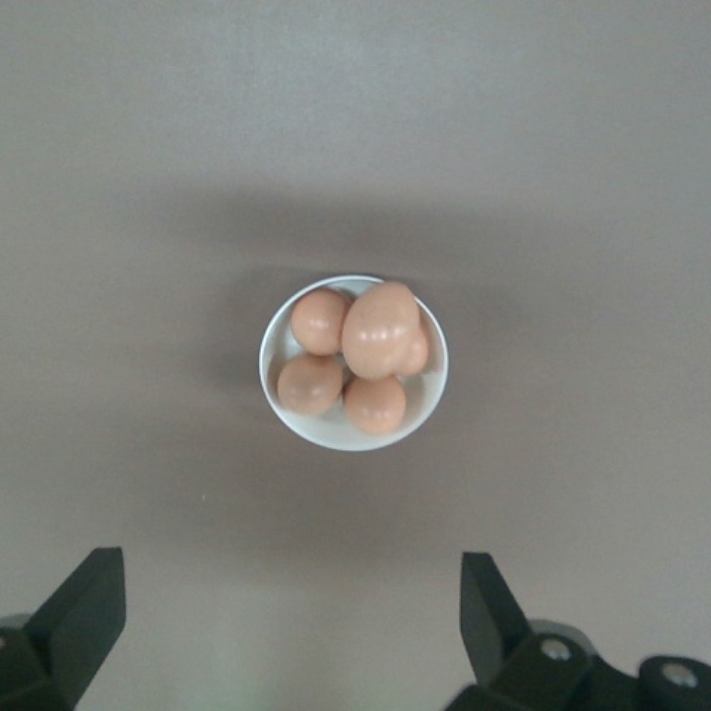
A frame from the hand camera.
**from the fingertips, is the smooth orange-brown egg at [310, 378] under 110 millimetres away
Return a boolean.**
False

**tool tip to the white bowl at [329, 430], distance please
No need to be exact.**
Approx. 22 centimetres.

